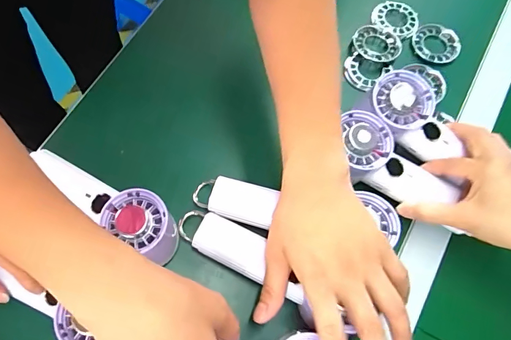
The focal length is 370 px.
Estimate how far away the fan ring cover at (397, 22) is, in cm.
49.7
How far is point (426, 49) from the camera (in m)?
0.481
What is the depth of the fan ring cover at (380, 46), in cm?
48.0
